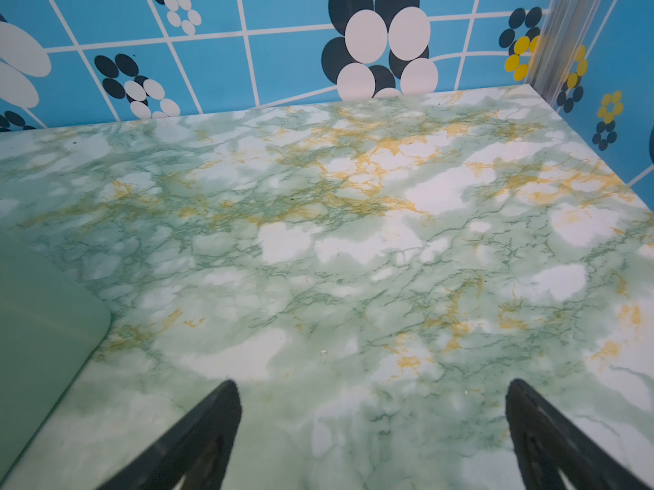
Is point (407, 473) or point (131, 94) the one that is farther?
point (131, 94)

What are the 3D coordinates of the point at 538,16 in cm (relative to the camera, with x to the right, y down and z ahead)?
(28.8, -29.1, 33.0)

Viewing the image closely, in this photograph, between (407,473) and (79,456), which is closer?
(407,473)

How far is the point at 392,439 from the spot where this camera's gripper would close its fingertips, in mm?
68

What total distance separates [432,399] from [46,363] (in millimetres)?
205

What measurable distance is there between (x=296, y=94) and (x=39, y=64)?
32.6cm

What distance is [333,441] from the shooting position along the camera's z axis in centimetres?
14.6

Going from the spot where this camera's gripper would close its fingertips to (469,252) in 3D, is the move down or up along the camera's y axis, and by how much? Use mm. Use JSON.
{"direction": "up", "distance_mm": 44}

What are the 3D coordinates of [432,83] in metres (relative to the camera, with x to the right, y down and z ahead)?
(0.162, -0.231, 0.396)

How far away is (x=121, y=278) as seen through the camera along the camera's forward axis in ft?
0.777

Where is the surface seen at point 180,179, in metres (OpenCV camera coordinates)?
(-0.150, -0.065, 0.310)

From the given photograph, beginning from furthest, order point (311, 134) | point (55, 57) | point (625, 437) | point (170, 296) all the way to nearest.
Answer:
point (55, 57) > point (311, 134) > point (170, 296) > point (625, 437)

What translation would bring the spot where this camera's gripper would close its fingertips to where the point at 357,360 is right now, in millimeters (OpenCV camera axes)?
(6, 17, 73)

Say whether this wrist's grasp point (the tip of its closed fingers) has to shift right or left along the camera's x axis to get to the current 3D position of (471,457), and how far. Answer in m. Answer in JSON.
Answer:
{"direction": "right", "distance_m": 0.058}

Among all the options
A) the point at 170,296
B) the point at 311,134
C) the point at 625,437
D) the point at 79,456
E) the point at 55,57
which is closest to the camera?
the point at 625,437

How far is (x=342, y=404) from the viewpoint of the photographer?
6.11 inches

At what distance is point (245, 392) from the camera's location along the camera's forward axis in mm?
170

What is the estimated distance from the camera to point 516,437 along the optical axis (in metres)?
0.088

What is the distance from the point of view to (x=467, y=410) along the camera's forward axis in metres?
0.142

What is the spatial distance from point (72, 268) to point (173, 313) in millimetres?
109

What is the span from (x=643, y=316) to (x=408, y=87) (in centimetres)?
37.6

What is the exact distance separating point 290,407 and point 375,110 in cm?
32.6

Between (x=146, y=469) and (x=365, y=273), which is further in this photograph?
(x=365, y=273)

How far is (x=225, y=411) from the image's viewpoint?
0.094 meters

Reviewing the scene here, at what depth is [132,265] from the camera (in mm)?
244

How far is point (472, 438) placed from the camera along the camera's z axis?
0.442 feet

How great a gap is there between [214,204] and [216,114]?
178mm
